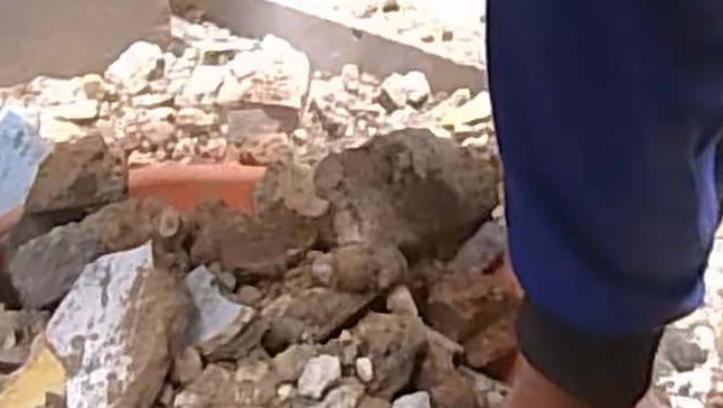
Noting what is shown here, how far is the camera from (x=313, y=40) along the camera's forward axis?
110.3cm

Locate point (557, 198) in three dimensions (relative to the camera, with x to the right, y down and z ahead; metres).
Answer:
(0.068, -0.001, 0.326)

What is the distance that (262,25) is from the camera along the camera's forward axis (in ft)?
3.781

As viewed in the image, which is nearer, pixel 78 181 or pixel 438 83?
pixel 78 181

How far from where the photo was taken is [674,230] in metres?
0.327

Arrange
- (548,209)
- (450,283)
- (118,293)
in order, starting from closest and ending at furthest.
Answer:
1. (548,209)
2. (118,293)
3. (450,283)

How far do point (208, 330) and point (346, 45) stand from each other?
699mm

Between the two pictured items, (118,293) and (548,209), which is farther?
(118,293)

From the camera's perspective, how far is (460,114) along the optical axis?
0.985m

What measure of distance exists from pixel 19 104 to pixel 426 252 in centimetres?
50.1

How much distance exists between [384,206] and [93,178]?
7.50 inches

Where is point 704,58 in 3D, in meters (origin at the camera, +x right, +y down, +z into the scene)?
(0.101, -0.043, 0.284)

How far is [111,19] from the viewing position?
0.896 meters

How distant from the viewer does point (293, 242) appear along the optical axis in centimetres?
48.8

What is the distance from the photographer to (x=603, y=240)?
1.064ft

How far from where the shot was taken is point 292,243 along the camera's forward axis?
1.596 ft

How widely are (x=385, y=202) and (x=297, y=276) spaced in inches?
2.91

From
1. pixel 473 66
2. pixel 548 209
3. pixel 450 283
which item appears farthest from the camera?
pixel 473 66

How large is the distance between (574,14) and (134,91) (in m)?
0.663

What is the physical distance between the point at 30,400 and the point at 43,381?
0.012 meters

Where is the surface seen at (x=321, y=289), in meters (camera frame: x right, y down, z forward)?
(-0.021, 0.044, 0.454)

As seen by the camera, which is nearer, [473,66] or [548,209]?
[548,209]

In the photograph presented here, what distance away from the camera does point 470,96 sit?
993 millimetres
